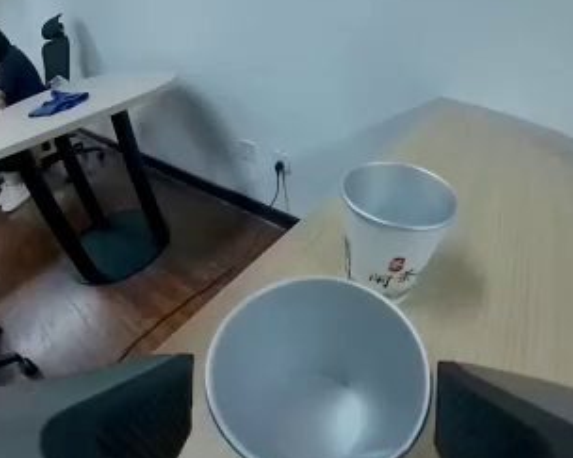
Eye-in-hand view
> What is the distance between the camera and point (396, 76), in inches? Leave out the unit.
28.0
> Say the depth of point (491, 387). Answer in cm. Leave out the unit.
5.5
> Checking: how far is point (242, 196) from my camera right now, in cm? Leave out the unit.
146.8
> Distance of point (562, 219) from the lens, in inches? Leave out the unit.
10.4
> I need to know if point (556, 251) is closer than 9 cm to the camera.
no
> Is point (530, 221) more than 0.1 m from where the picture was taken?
yes
